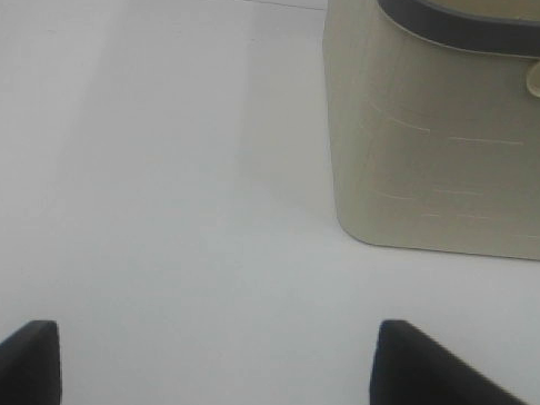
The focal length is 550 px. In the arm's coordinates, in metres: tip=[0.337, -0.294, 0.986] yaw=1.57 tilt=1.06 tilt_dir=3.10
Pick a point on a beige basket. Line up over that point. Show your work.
Beige basket: at (450, 135)
Going straight down, the gripper lands: below the picture
Gap right in the picture ~ 0.154 m
Gap up in the picture ~ 0.199 m
Picture right, in the arm's axes = (cos(yaw), sin(yaw)) = (cos(1.57), sin(1.57)) = (0.001, 1.000)
Picture up, in the arm's axes = (-sin(yaw), cos(yaw)) = (-1.000, 0.001)
Move = gap right * picture right + gap up * picture up = 0.154 * (0.001, 1.000) + 0.199 * (-1.000, 0.001) = (-0.199, 0.154) m
Target = tip + move = (0.337, -0.294) + (-0.199, 0.154) = (0.138, -0.140) m
Length of the move = sqrt((-0.199)**2 + 0.154**2) = 0.252 m
Already lined up (within 0.02 m)? 0.252 >= 0.02, so no
